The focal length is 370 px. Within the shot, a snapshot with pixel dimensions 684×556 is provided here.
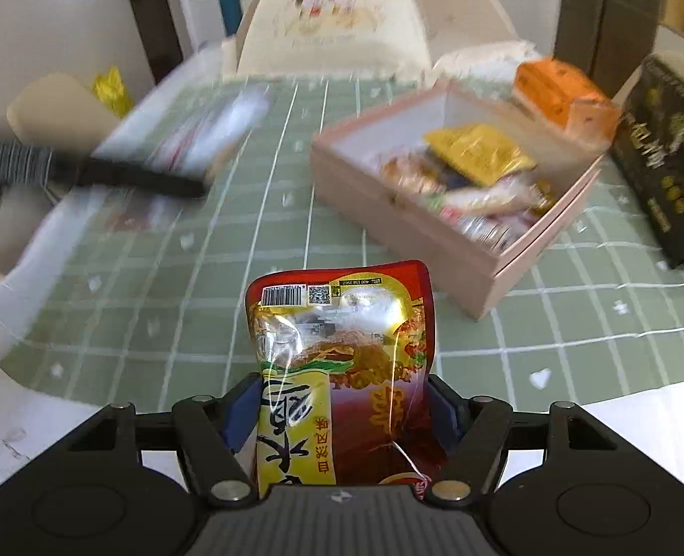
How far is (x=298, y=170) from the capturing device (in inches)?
15.29

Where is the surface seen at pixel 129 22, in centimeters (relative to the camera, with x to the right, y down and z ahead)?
(-177.8, -217.3, 222.3)

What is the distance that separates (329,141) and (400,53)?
12.89 inches

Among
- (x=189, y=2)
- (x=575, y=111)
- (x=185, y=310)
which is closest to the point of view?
(x=185, y=310)

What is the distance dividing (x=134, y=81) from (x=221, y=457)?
3.370 meters

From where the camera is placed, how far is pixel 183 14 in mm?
2931

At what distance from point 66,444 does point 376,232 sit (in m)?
0.268

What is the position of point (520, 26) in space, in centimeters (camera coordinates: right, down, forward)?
(95.8, -136.6, 151.3)

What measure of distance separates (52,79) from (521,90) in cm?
139.7

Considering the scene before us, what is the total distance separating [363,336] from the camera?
13.1 centimetres

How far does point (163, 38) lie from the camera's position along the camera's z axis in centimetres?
279.8

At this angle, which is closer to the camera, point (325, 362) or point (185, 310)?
point (325, 362)

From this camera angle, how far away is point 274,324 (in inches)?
5.33

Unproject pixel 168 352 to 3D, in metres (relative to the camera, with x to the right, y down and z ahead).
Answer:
(-0.131, 0.055, 0.257)

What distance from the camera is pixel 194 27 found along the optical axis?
3.096 m

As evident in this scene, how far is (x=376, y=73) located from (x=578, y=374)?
0.526m

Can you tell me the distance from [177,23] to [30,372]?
13.492 ft

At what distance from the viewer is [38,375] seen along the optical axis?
24.7 cm

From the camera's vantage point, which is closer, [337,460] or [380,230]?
[337,460]

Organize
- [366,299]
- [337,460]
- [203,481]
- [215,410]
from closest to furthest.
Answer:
[203,481] → [215,410] → [337,460] → [366,299]

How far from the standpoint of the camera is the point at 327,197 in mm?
336

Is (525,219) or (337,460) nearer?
(337,460)

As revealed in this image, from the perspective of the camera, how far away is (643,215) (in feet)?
1.027
